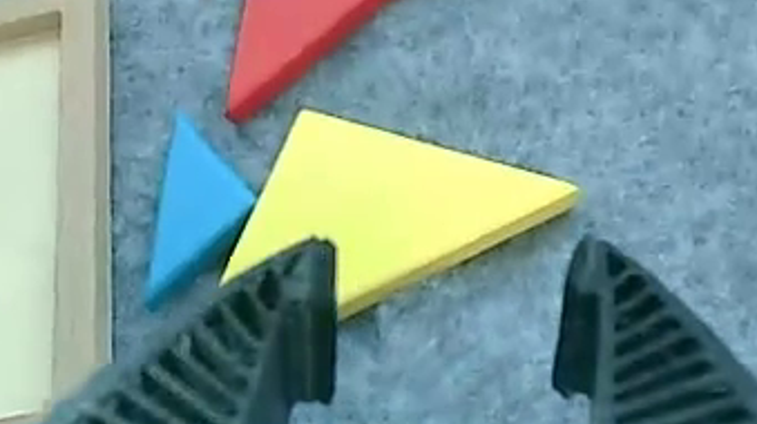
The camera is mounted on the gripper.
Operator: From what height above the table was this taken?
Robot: It's 0.213 metres up.
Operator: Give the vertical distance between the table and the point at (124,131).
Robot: Its height is 0.000 metres.
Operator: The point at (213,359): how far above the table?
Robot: Its height is 0.116 metres.
